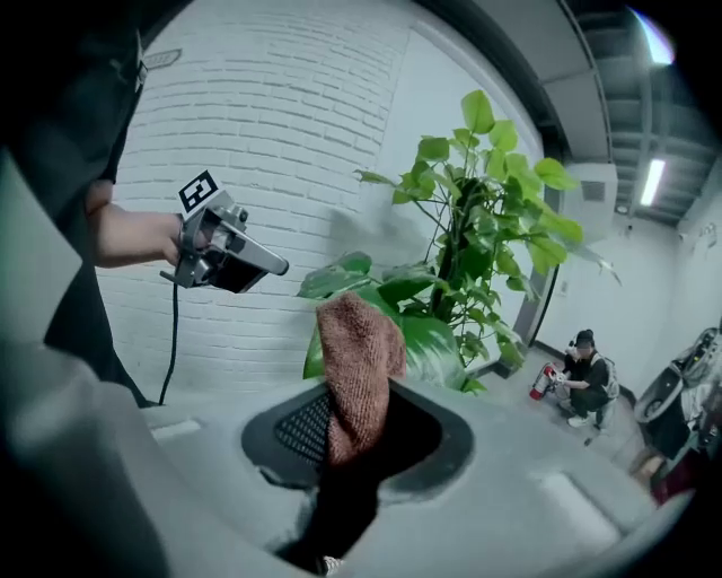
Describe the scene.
A brown cloth is held up in front of a leafy green plant beside a white wall. On the left, a person in dark clothing has a gripper device at their hand. In the background on the right, another person in a dark cap is crouching with a red object.

the rust-brown terry cloth at (359,362) vs the spot at (209,290), which is further away
The spot at (209,290).

How far is the spot at (329,349) from where the picture was taken? Don't use digits.
Eighty-eight millimetres.

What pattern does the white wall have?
A brick pattern

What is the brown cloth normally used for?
It is normally used for wiping or drying things.

Based on this photo, what's the distance between the spot at (334,148) and the spot at (284,236)? Don't use digits.
Three hundred ninety-five millimetres.

